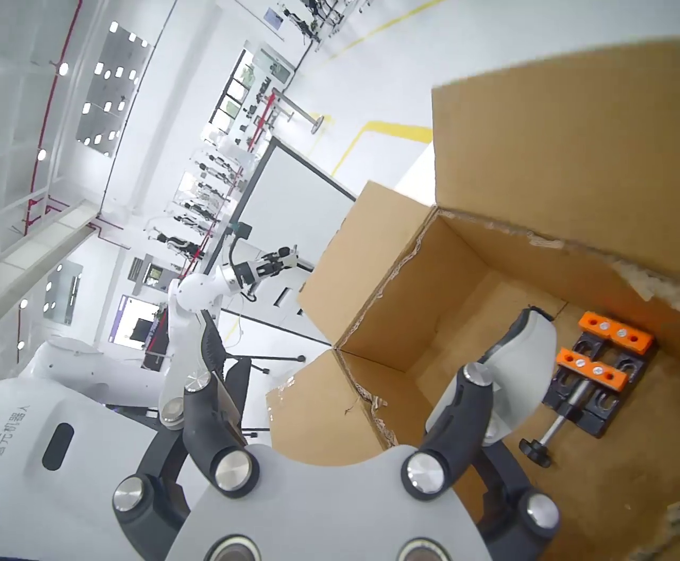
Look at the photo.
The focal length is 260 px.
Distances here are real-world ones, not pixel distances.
The Euclidean distance from pixel 159,177 to pixel 462,286 measures 229 inches.
The Euclidean distance from pixel 547,171 to pixel 170,226 measures 224 inches.
The Euclidean distance from pixel 372,82 to pixel 554,199 measures 119 inches.
